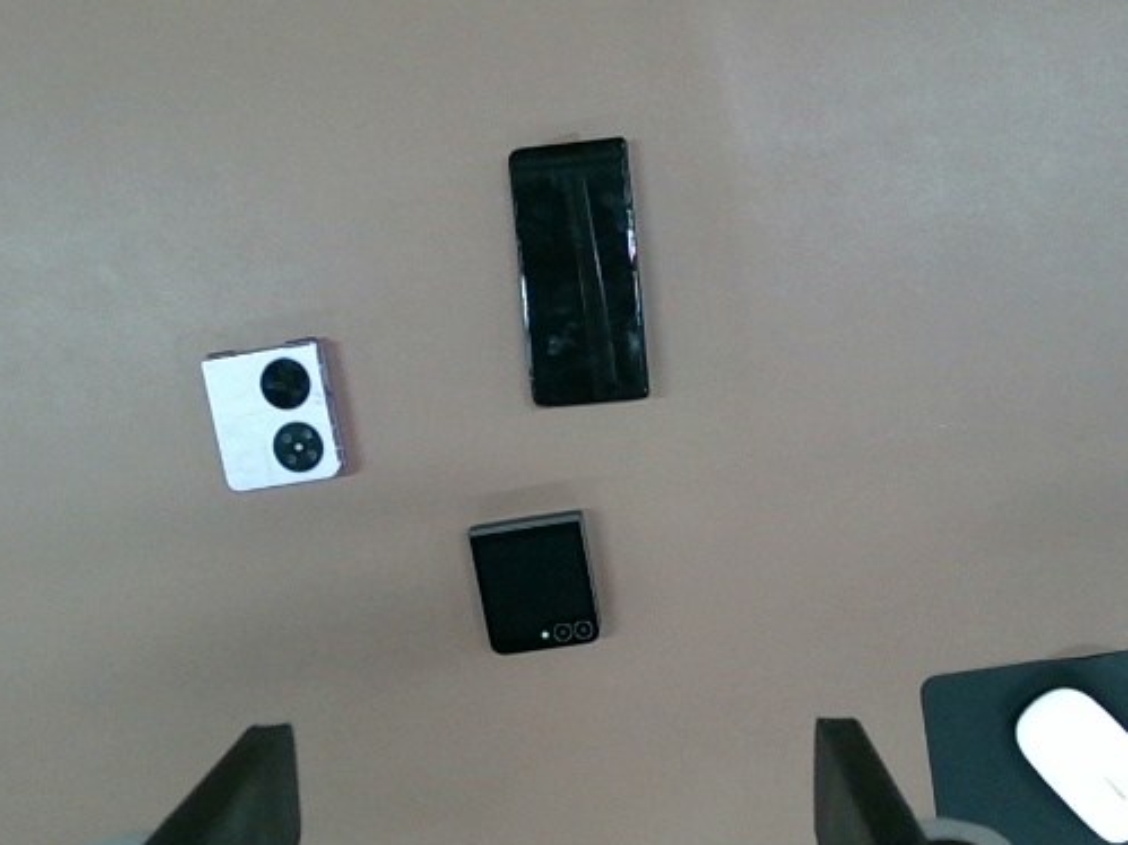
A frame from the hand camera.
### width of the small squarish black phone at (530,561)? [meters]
roughly 0.071m

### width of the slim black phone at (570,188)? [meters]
roughly 0.071m

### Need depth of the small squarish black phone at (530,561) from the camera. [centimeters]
roughly 54.5cm

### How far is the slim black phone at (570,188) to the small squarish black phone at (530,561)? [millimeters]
roughly 228mm

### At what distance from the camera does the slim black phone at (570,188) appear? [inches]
roughly 20.4in

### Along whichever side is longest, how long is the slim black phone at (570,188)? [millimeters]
roughly 153mm

